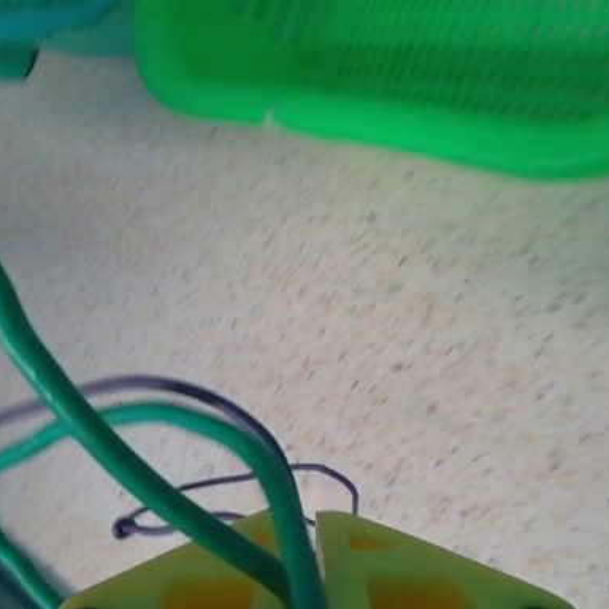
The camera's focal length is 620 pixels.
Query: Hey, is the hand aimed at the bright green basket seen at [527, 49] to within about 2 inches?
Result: No
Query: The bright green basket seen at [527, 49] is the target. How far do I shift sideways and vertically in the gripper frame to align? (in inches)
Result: Right: 3.7 inches and up: 2.2 inches
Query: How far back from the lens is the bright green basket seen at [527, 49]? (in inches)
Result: 10.3 inches
